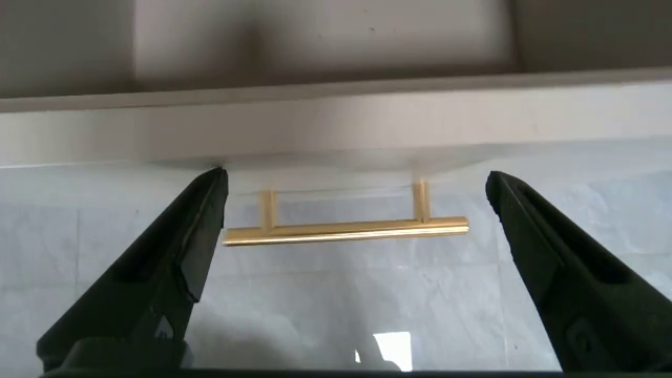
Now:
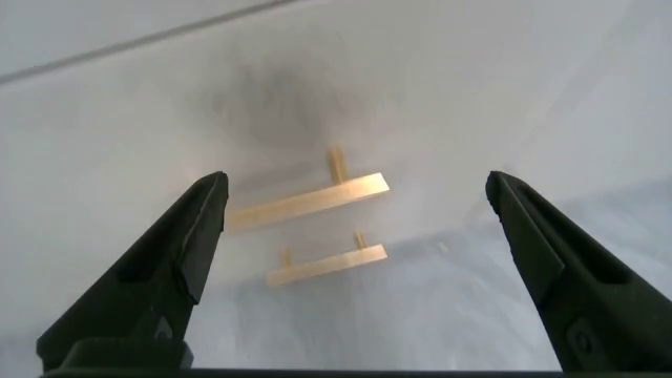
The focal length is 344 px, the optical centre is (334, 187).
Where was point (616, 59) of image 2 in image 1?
out of view
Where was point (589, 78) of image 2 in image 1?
out of view
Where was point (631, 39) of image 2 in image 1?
out of view
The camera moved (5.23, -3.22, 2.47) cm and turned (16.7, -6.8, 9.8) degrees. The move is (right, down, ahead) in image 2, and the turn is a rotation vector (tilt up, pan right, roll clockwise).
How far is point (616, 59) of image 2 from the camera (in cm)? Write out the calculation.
In image 1: out of view, so can't triangulate
Depth ~ 21.2 cm
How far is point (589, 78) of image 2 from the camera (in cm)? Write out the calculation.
In image 1: out of view, so can't triangulate
Depth ~ 22.6 cm
